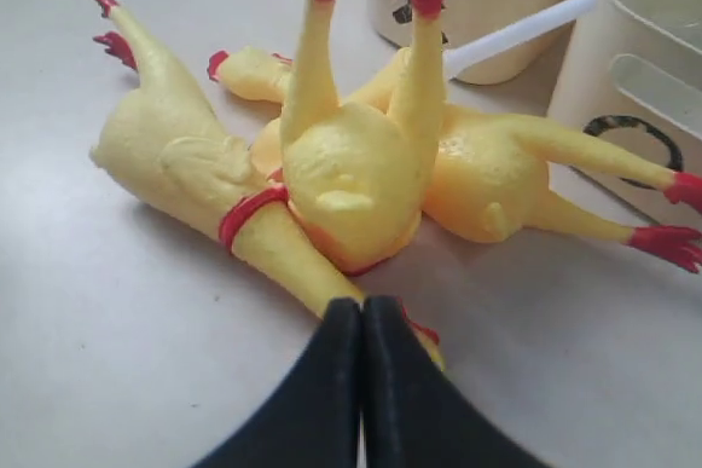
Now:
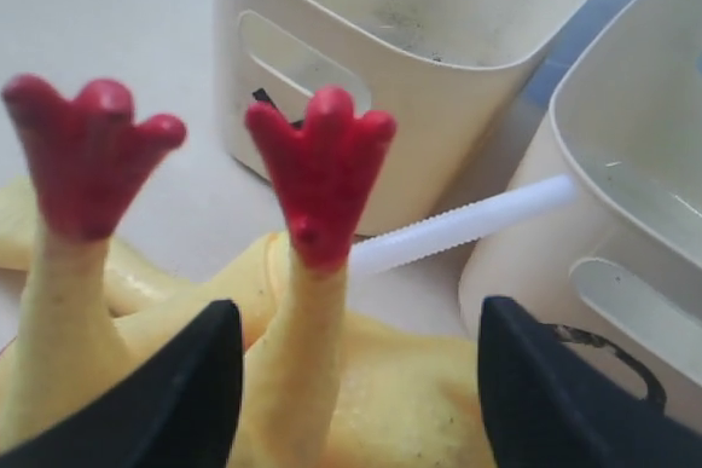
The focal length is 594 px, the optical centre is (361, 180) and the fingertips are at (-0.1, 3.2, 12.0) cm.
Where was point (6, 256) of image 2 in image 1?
[252, 88]
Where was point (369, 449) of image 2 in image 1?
[466, 166]
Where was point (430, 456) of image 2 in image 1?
[503, 170]
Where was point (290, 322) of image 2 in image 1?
[414, 55]
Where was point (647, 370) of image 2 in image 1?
[668, 139]
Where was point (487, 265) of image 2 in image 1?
[560, 93]
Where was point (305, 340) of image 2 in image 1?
[421, 65]
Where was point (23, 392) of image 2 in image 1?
[296, 90]
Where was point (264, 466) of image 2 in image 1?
[404, 139]
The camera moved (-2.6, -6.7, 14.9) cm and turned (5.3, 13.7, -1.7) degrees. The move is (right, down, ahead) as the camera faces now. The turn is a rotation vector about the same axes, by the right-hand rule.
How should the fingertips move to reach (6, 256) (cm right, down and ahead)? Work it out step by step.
Same point in image 1: (252, 88)
Lens distortion: small
Corrected for the turn = (252, 88) rotated by (-5.3, -13.7, 1.7) degrees = (100, 133)
Shift in y = 133 − 256 = -123 px
Pixels from centre = 133 − 180 = -47 px
Depth = (focal length × move down − pixels from centre × move ahead) / shift = (594 × (-6.7) − (-47) × 14.9) / (-123) = (-3979.8 − (-700.3)) / (-123) = -3279.5 / (-123) = 26.7 cm
Right of the camera ≈ -15.8 cm
Down from the camera ≈ 3.4 cm
From the fingertips = (right, down, depth) − fingertips = (-15.8, 3.4, 26.7) − (-0.1, 3.2, 12.0) = (-15.7, 0.2, 14.7) cm
Between the fingers? no
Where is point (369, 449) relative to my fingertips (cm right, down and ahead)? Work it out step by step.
Same point in image 1: (466, 166)
Lens distortion: small
Corrected for the turn = (466, 166) rotated by (-5.3, -13.7, 1.7) degrees = (322, 222)
Shift in y = 222 − 449 = -227 px
Pixels from centre = 222 − 180 = 42 px
Depth = (focal length × move down − pixels from centre × move ahead) / shift = (594 × (-6.7) − 42 × 14.9) / (-227) = (-3979.8 − 625.8) / (-227) = -4605.6 / (-227) = 20.3 cm
Right of the camera = (x − centre x) × depth / focal length = (369 − 361) × 20.3 / 594 = 0.3 cm
Down from the camera = (y − centre y) × depth / focal length = (449 − 180) × 20.3 / 594 = 9.2 cm
From the fingertips = (right, down, depth) − fingertips = (0.3, 9.2, 20.3) − (-0.1, 3.2, 12.0) = (0.4, 6.0, 8.3) cm
Between the fingers? no
